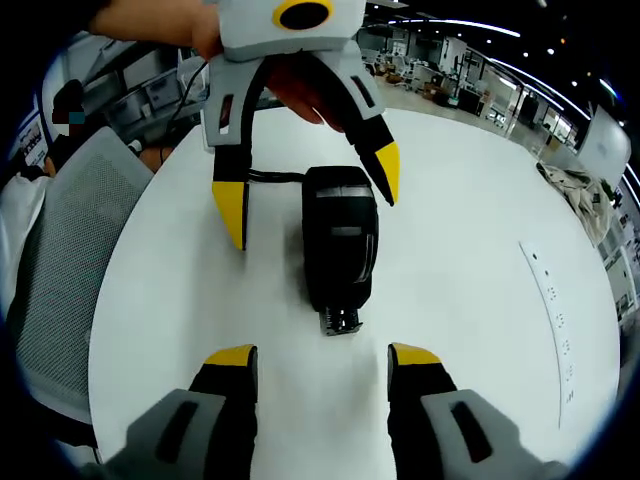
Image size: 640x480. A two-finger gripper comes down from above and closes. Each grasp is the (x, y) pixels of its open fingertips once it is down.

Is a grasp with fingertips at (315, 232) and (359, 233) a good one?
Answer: No

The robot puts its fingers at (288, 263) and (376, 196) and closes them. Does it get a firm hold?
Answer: Yes

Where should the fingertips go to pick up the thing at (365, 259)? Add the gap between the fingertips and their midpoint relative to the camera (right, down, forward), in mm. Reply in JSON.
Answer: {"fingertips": [[287, 247], [387, 240]], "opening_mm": 64, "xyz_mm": [10, -2, 132]}

